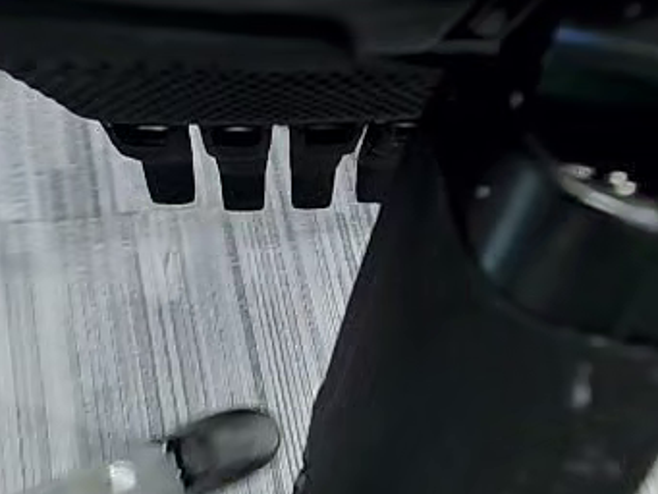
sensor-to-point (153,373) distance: 60.0 centimeters.
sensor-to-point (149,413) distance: 58.5 centimeters.
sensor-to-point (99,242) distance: 63.3 centimeters.
